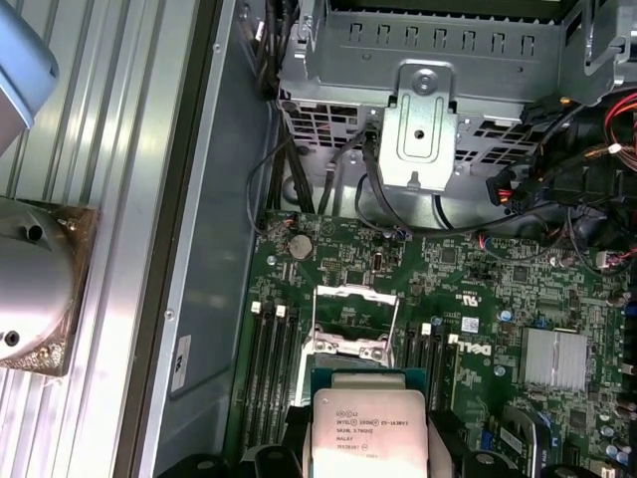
How far is the board seen at column 498, row 289 from where the picture was taken?
A: 15 cm
B: 32 cm
Answer: B
Now determine: point column 410, row 210 or point column 205, row 339, which is farther from the camera?
A: point column 410, row 210
B: point column 205, row 339
Answer: A
From where this photo was taken, how far away is point column 520, row 318?
A: 21 cm
B: 31 cm
Answer: B
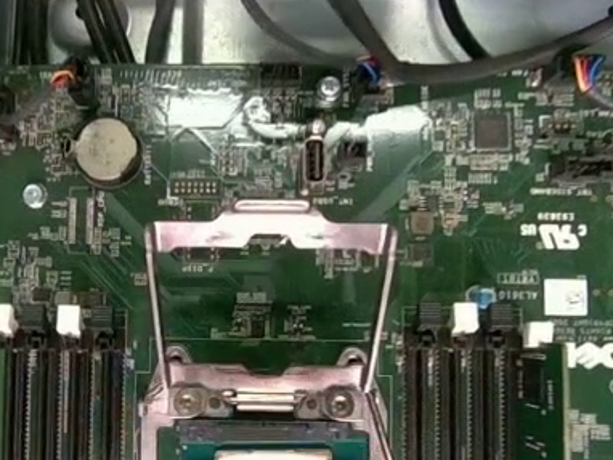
How far is point column 227, row 446 from where the picture was taken?
A: 7 cm
B: 15 cm
C: 69 cm
D: 32 cm
Answer: B
Now determine: point column 435, row 12 or point column 515, row 414, which is farther from the camera?
A: point column 435, row 12
B: point column 515, row 414
Answer: A
From where this photo was taken, how far away is point column 66, row 129?
A: 86 cm
B: 42 cm
C: 10 cm
D: 20 cm
Answer: D
